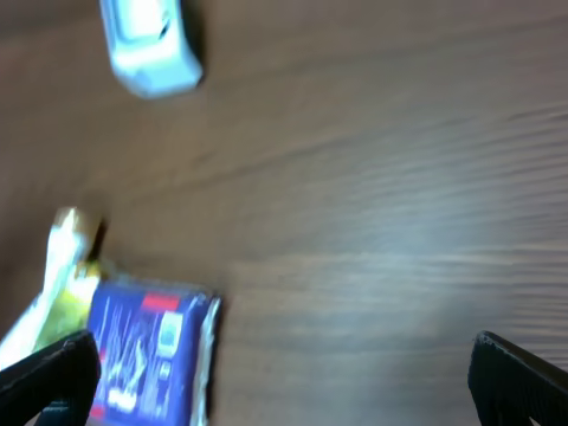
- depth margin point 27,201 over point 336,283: 0.15 m.
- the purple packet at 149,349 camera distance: 0.34 m.
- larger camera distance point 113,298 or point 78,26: Point 78,26.
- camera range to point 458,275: 0.33 m.
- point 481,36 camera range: 0.37 m.
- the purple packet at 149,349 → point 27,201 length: 0.32 m.
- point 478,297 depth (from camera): 0.32 m.
